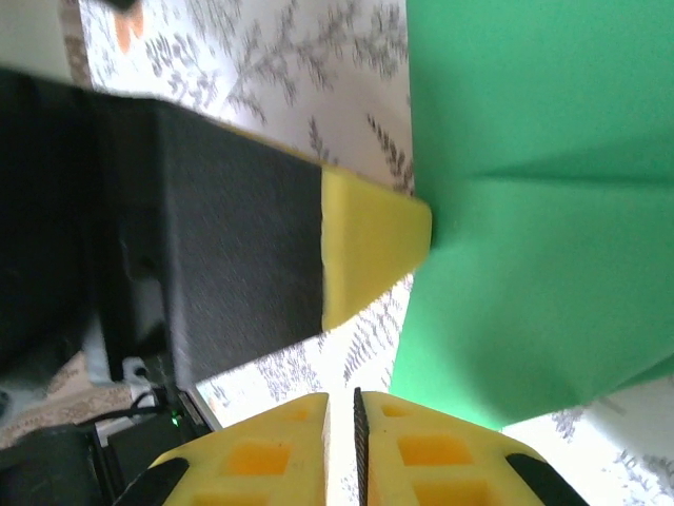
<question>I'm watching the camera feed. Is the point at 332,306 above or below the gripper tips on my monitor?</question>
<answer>In the image, the point at 332,306 is above the gripper tips.</answer>
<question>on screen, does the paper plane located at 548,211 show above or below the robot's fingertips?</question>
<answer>The paper plane located at 548,211 appears above the robot's fingertips in the photo.</answer>
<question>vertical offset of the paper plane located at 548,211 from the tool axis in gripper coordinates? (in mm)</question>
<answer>You'd move 43 mm up.</answer>
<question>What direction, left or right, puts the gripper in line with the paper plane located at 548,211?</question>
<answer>Right, no doubt.</answer>
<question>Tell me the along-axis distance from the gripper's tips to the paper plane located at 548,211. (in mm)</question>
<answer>Around 13 mm forward.</answer>
